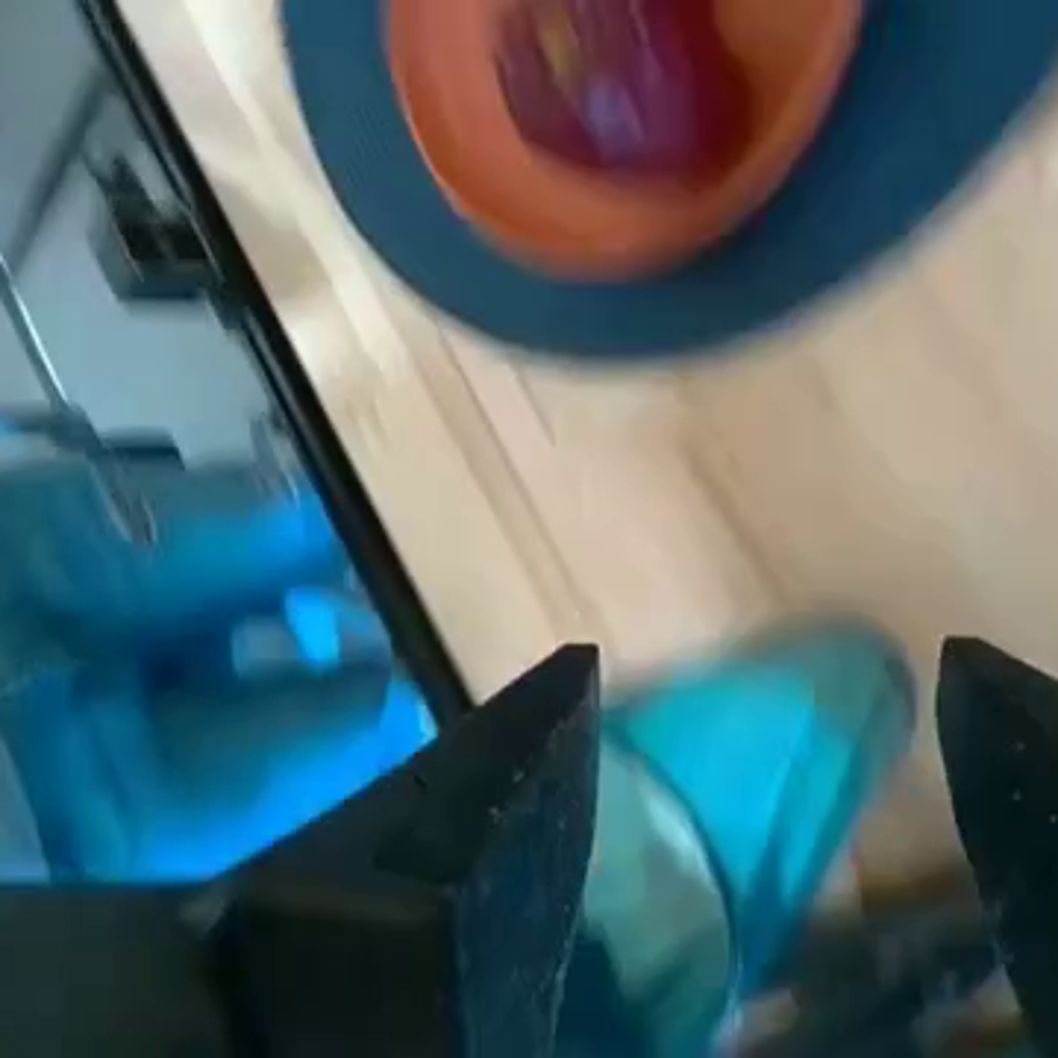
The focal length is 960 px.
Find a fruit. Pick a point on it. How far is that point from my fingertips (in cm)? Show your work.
Where the fingertips would meet: at (762, 688), depth ≈ 10.9 cm
Fruit: at (618, 69), depth ≈ 27.1 cm
Forward = object depth - fingertip depth = 27.1 - 10.9 = 16.2 cm
Right of the fingertips ≈ -2.5 cm
Down from the fingertips ≈ -14.9 cm
Straight-line distance = sqrt(forward^2 + right^2 + down^2) = sqrt(16.2^2 + (-2.5)^2 + (-14.9)^2) = 22.2 cm
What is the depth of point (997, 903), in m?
0.091
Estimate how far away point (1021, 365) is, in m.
0.296
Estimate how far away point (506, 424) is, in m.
0.417
